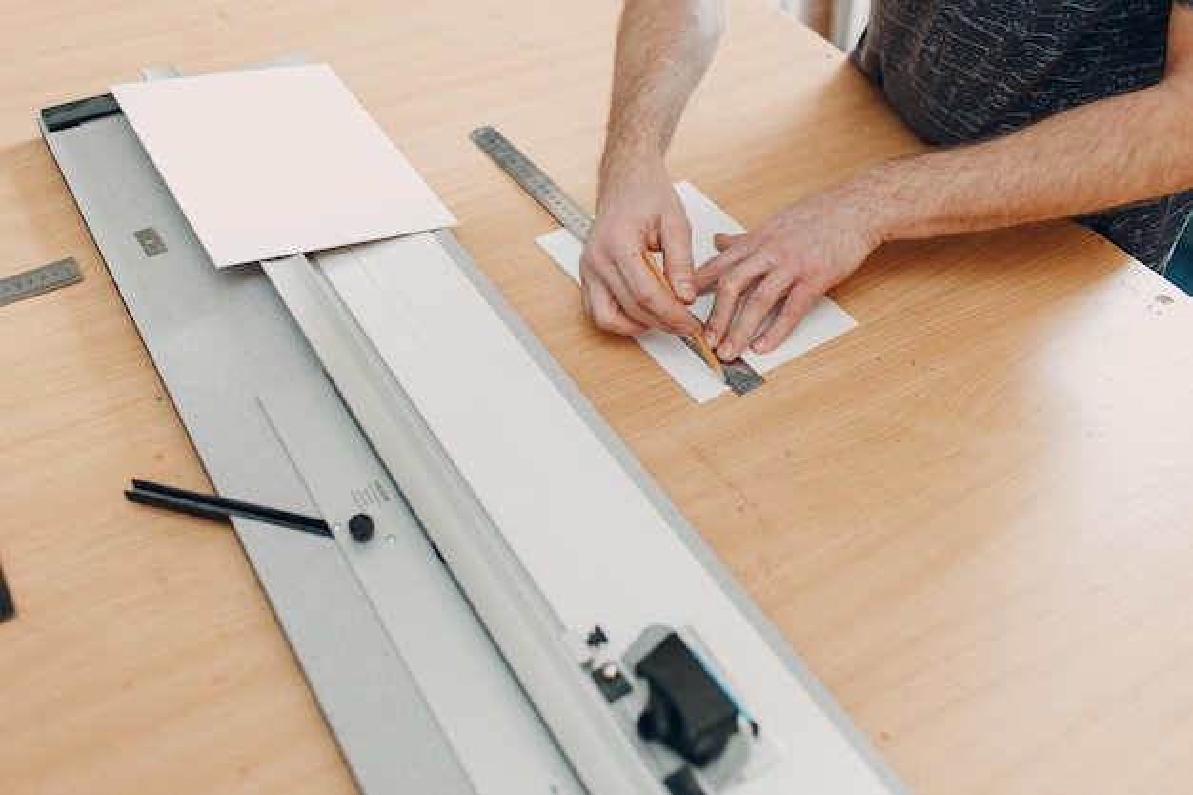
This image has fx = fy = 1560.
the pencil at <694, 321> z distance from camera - 39.1 inches
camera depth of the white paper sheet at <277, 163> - 42.8 inches
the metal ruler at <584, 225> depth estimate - 42.6 inches
